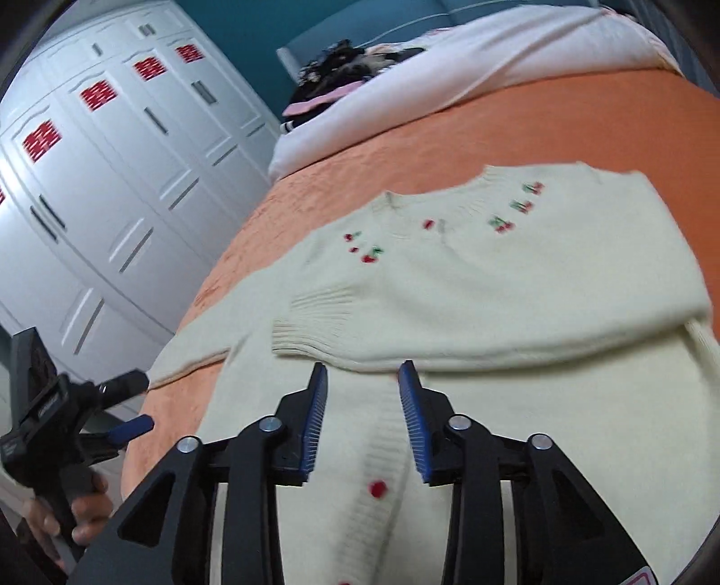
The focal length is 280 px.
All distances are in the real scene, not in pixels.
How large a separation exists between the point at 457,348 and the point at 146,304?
118.6 centimetres

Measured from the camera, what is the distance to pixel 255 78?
130.8 cm

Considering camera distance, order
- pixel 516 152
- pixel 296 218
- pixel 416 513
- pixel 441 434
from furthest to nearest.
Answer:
pixel 296 218
pixel 516 152
pixel 416 513
pixel 441 434

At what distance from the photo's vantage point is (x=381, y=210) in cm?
33.4

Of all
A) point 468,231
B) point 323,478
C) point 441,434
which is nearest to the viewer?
point 441,434

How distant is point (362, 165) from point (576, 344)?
53.4 centimetres

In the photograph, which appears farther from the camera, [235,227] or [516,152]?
[235,227]

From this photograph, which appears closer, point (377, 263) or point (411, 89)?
point (377, 263)

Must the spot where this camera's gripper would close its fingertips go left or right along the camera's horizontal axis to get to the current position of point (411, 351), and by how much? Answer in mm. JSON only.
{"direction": "right", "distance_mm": 34}

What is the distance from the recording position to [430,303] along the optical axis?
8.15 inches

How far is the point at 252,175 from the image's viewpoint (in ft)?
4.681

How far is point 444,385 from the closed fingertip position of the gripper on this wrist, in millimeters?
63

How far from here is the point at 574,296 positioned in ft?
0.462

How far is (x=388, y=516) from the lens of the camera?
0.123m

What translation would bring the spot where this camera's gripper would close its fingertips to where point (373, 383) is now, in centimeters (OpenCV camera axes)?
(0.8, 2.2, 6.1)

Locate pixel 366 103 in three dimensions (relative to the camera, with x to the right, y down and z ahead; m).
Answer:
(0.014, -0.508, 0.587)

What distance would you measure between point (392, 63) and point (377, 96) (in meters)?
0.297

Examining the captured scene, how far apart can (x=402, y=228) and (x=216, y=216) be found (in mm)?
1259

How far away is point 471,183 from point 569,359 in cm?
22.8

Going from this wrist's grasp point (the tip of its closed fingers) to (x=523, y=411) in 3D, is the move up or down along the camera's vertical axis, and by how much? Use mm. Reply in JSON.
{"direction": "down", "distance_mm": 24}

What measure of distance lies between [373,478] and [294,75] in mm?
1763

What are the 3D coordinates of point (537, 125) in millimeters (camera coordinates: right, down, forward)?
(283, -280, 313)

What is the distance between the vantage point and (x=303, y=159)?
75.0 centimetres

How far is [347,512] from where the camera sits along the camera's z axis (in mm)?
135

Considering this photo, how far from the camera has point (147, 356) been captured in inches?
34.13

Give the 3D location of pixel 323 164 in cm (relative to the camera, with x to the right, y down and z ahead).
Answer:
(-10.4, -37.9, 70.7)
